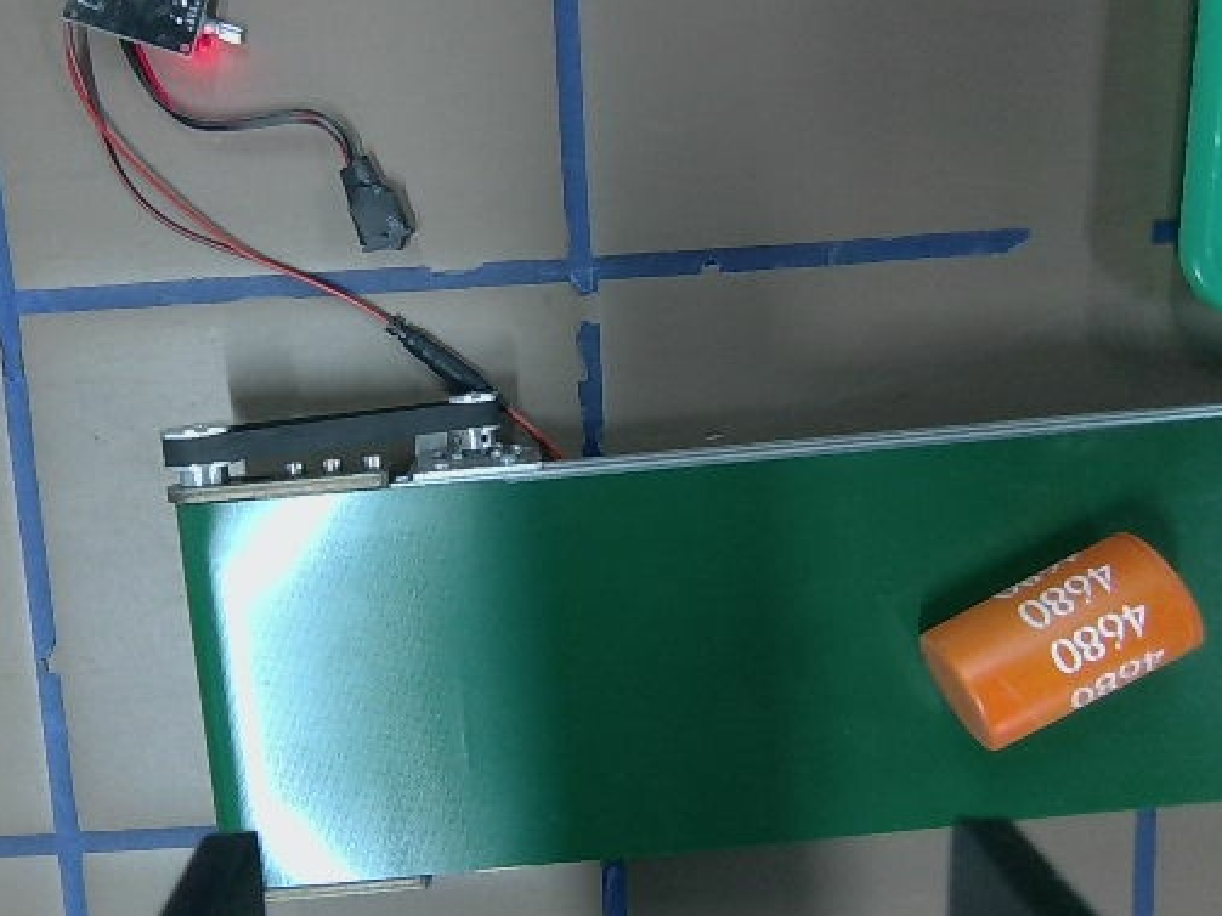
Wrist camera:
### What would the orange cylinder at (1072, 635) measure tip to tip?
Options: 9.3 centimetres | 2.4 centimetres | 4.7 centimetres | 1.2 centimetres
9.3 centimetres

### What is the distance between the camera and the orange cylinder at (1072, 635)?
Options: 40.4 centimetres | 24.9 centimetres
40.4 centimetres

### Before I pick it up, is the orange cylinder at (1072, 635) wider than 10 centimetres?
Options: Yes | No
No

